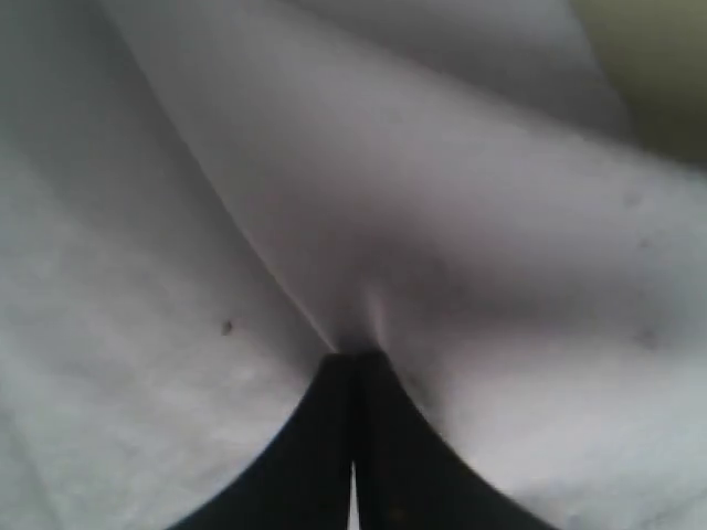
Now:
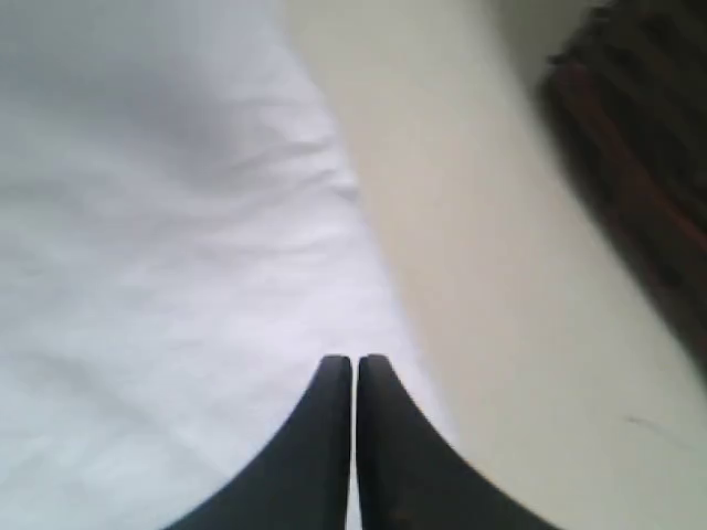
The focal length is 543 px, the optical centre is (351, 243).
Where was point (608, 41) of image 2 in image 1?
out of view
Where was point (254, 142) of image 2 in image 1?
out of view
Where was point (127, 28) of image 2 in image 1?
out of view
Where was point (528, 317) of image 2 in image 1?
out of view
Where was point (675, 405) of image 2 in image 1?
out of view
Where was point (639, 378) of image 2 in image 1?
out of view
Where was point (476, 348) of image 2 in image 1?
out of view
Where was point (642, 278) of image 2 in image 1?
out of view
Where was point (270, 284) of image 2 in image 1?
out of view
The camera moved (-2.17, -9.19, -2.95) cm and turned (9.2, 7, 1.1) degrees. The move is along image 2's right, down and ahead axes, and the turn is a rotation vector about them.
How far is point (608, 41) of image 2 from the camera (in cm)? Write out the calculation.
Match in image 1: out of view, so can't triangulate
Estimated depth ~ 18.4 cm
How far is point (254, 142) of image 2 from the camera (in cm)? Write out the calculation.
Match in image 1: out of view, so can't triangulate
Estimated depth ~ 19.6 cm
